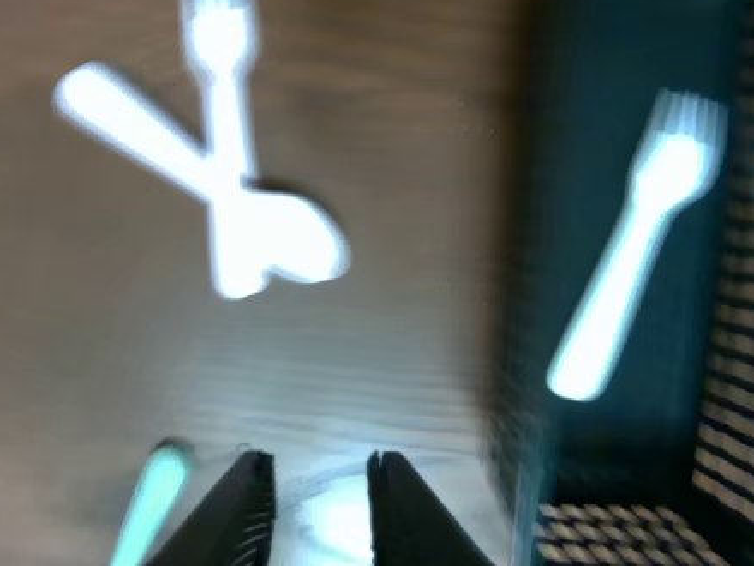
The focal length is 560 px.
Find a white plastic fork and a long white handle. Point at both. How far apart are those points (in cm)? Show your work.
White plastic fork: at (677, 158), depth ~ 27.0 cm
Long white handle: at (586, 359), depth ~ 28.8 cm
Offset across the image ~ 10.7 cm
Depth offset = 28.8 - 27.0 = 1.8 cm
Distance = sqrt(offset across the image**2 + depth offset**2) = sqrt(10.7**2 + 1.8**2) = 10.9 cm
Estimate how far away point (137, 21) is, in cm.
26.7
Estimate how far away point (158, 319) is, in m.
0.286
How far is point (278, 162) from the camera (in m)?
0.276
